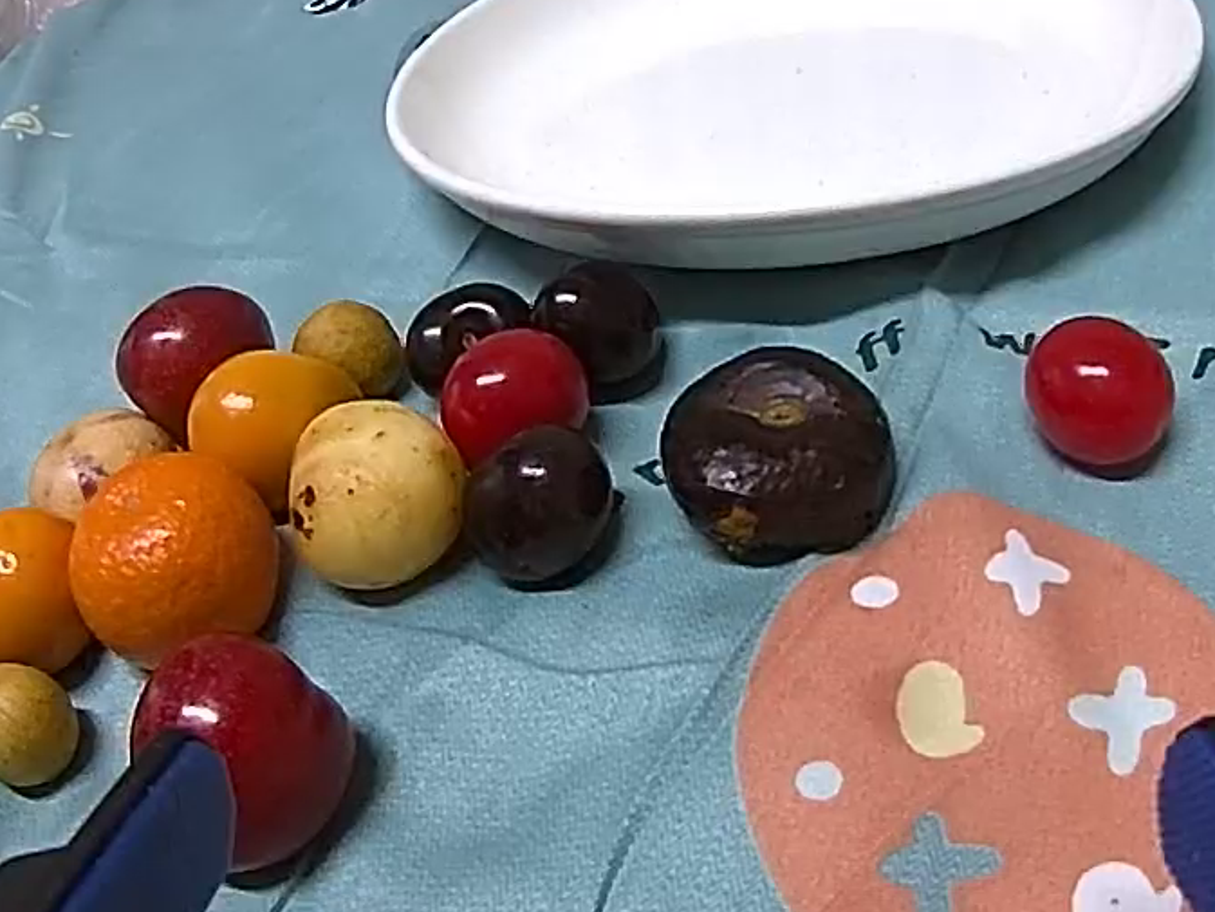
Tapping the dark fruit @ (782, 454) on its left side as the camera sees it: will that move the dark fruit @ (782, 454) away from the red apple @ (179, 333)?
A: yes
B: no
=> A
Which side edge of the image does the red apple fail to be nearer to than the dark fruit @ (782, 454), right or left?
A: left
B: right
=> B
If they were matching objects, which would take up more pixels in this wrist-camera shot, the red apple or the red fruit @ (280, 739)?
A: the red apple
B: the red fruit
=> B
If you covered the right half of this photo with your hand, would most of the red fruit @ (280, 739) still be visible?
A: yes
B: no
=> A
Suppose a sound pulse were emitted from the camera. Which would it hit later, the red apple or the red fruit @ (280, 739)?
A: the red apple
B: the red fruit
=> A
